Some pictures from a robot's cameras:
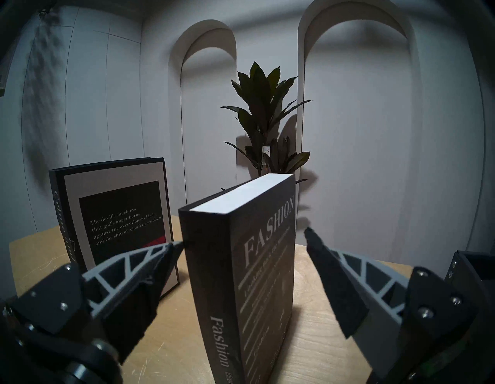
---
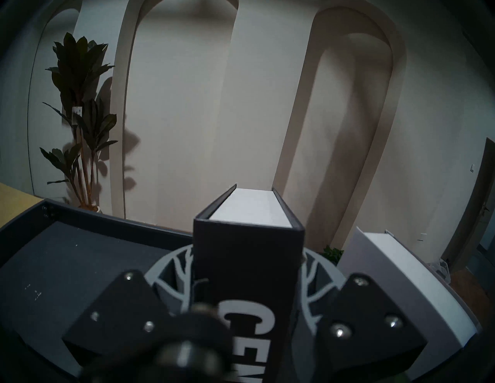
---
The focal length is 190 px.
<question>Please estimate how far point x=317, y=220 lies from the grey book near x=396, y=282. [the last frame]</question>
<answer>approx. 5.7 ft</answer>
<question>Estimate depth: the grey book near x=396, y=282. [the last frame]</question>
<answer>approx. 0.4 ft</answer>
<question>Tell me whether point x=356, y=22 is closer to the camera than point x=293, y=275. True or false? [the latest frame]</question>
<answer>false</answer>
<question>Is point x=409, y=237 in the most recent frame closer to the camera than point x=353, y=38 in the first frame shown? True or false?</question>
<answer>false</answer>
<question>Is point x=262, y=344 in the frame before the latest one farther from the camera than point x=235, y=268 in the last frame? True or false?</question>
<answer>true</answer>
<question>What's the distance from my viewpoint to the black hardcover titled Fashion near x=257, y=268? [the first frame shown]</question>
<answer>approx. 0.5 ft</answer>
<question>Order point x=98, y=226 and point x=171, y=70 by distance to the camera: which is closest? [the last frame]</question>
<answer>point x=98, y=226</answer>
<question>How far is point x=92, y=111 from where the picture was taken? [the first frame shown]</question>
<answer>approx. 4.9 ft</answer>
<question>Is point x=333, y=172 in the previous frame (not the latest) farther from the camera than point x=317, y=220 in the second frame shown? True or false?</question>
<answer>false</answer>
